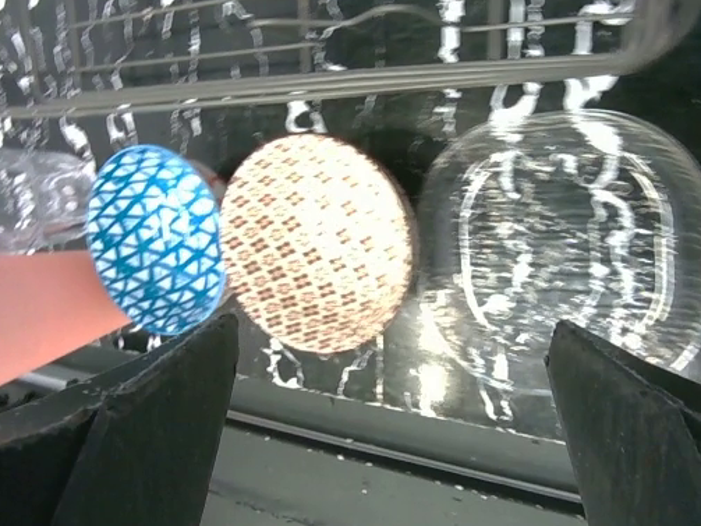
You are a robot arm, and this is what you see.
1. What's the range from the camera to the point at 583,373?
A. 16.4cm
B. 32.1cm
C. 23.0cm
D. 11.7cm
D. 11.7cm
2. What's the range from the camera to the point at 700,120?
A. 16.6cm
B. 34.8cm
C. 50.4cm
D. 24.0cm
D. 24.0cm
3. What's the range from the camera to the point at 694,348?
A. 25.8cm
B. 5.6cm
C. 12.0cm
A. 25.8cm
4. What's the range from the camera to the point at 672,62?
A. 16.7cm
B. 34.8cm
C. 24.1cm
C. 24.1cm
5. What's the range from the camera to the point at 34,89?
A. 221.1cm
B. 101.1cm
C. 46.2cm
C. 46.2cm
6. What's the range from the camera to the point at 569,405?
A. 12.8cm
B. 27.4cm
A. 12.8cm
